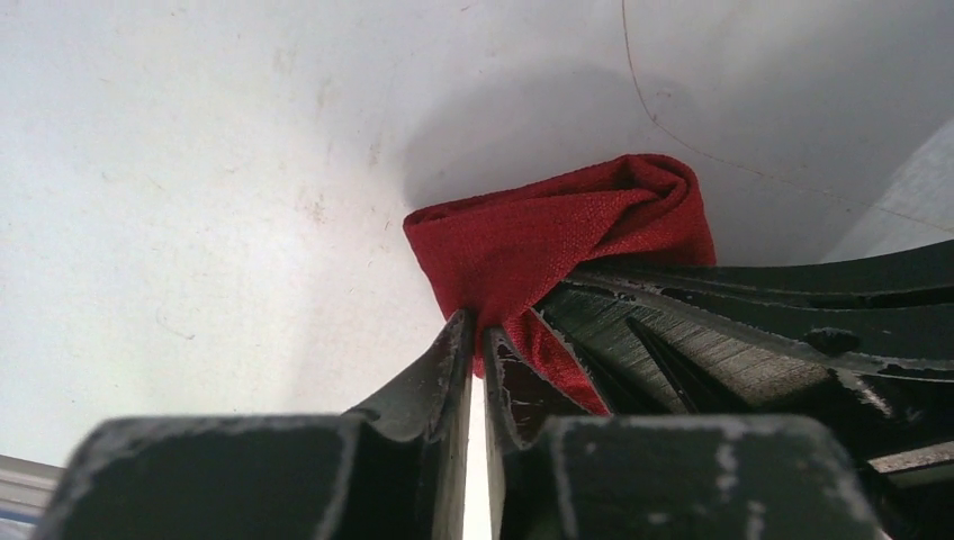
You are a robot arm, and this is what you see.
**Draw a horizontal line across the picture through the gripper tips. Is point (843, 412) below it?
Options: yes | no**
yes

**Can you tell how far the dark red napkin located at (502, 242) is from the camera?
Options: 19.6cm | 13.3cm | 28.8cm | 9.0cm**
13.3cm

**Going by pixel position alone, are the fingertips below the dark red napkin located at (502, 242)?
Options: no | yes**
yes

